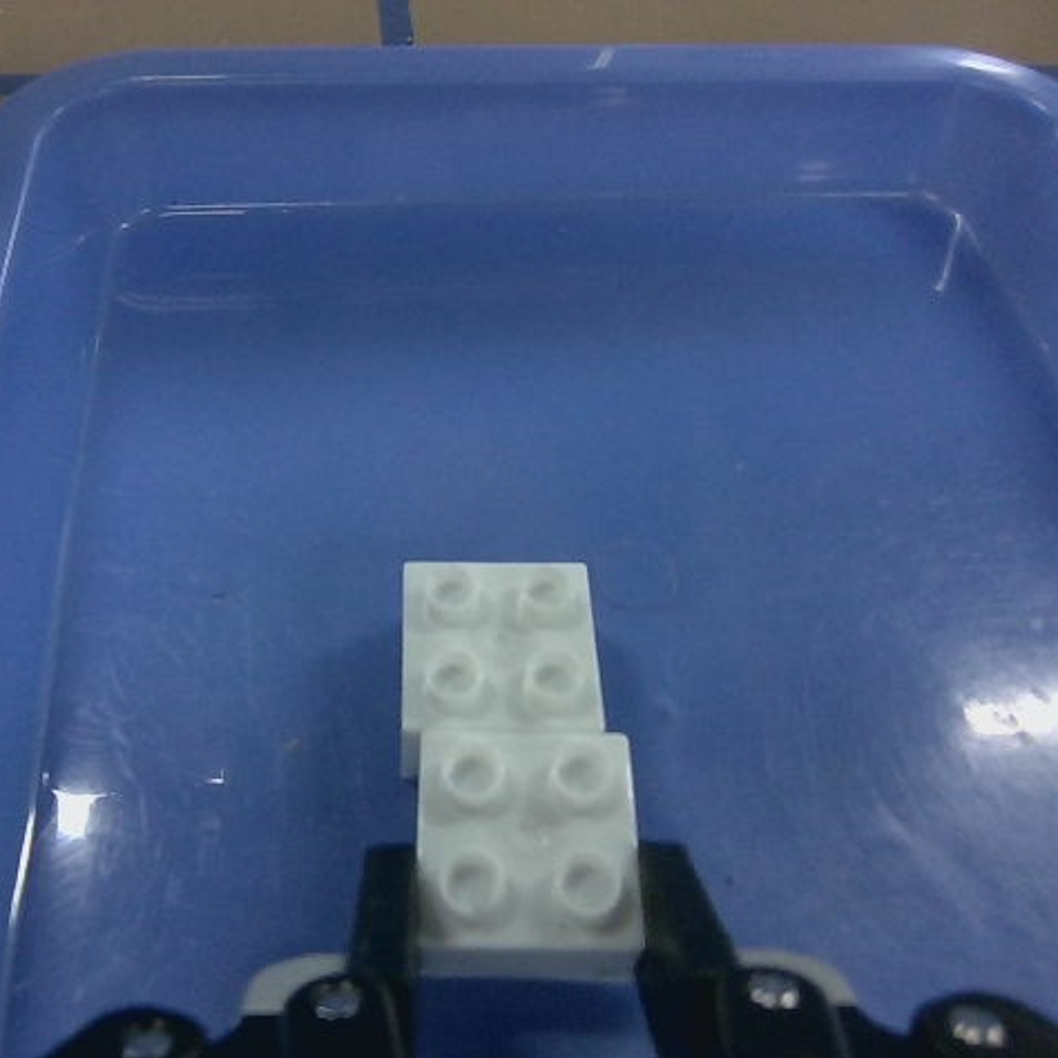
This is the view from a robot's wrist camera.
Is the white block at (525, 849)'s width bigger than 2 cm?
Yes
